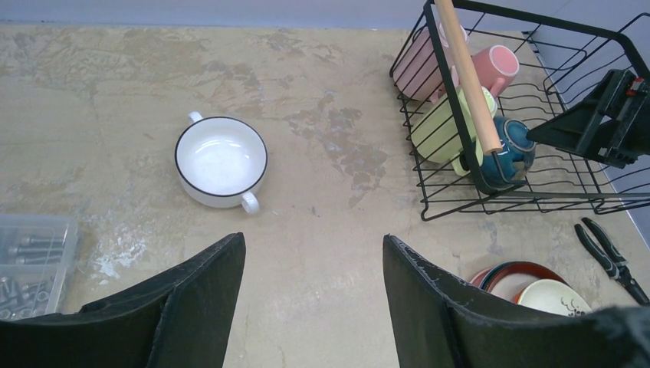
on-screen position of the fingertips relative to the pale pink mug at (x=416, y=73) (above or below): below
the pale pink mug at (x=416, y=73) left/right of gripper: right
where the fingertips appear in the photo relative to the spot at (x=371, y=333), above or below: above
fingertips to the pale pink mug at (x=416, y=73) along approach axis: 38.3 cm
